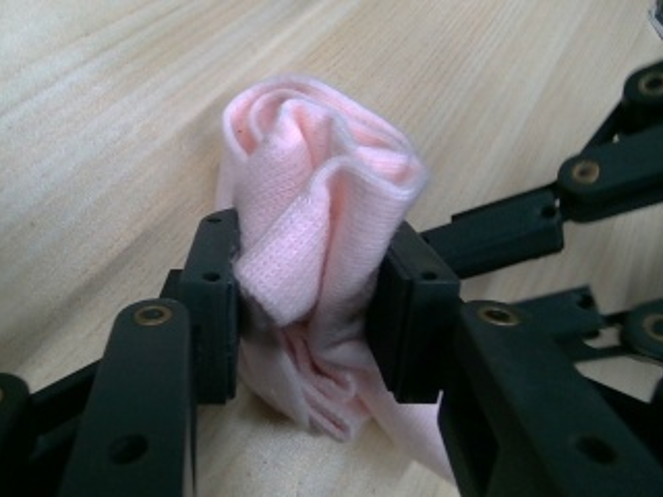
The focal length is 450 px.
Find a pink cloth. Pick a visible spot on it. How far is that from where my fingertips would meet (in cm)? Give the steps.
Where the fingertips would meet: pixel (307, 278), depth ≈ 11.4 cm
Pink cloth: pixel (322, 170), depth ≈ 8.9 cm
Ahead = object depth - fingertip depth = 8.9 - 11.4 = -2.5 cm
Right of the fingertips ≈ 0.1 cm
Down from the fingertips ≈ -2.3 cm
Straight-line distance = √(ahead² + right² + down²) = √((-2.5)² + 0.1² + (-2.3)²) = 3.4 cm
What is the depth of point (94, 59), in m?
0.11
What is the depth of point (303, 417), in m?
0.10
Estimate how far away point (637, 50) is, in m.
0.25
